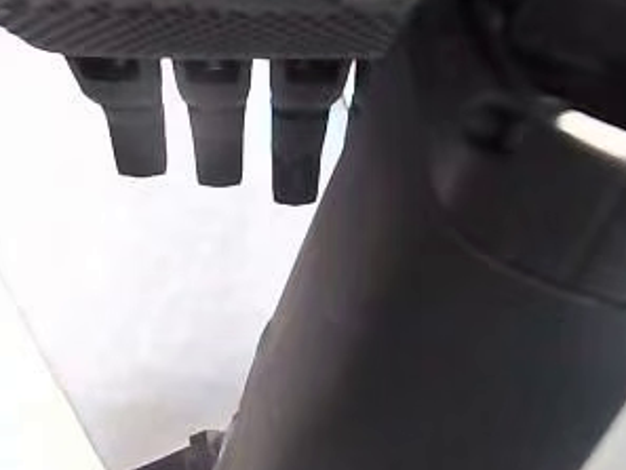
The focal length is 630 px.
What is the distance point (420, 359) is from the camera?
62mm

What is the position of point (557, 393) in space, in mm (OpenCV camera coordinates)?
(23, 15, 62)

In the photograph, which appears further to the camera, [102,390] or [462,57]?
[102,390]

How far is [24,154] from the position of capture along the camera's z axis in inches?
19.21

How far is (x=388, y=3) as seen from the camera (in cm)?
5.9

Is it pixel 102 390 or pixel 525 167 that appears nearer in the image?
pixel 525 167

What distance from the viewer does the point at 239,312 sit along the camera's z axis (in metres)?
0.554

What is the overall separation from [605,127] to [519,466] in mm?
37

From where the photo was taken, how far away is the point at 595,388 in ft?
0.204

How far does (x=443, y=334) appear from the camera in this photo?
2.38 inches

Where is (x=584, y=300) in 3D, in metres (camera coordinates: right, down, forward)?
(0.023, 0.006, 0.056)

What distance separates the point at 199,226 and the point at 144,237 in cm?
4.6

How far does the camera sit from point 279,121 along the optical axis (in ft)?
0.441

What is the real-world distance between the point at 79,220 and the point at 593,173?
503 mm

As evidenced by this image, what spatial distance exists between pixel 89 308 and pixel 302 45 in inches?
19.51

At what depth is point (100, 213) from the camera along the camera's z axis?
20.11 inches

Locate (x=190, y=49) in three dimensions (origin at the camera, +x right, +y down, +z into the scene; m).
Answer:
(-0.014, -0.022, 0.075)

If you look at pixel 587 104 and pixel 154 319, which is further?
pixel 154 319

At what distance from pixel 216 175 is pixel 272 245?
0.398 meters

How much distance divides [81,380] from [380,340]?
20.74 inches

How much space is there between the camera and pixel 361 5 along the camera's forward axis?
0.060 meters
